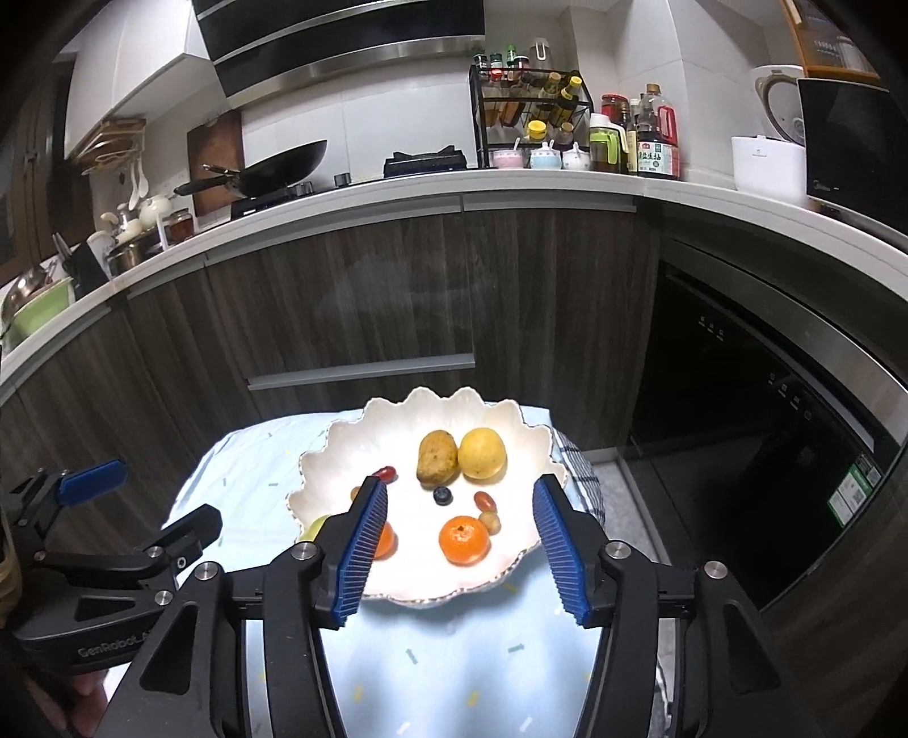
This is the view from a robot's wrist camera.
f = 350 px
xyz of the wok relative to the camera, in inches, axes x right, y down, z forward.

(-18.4, -22.4, 25.6)

how far is the yellow lemon from the camera along each axis (x right, y down, z forward)? give three numbers in inches.

(0.9, 2.7, 14.6)

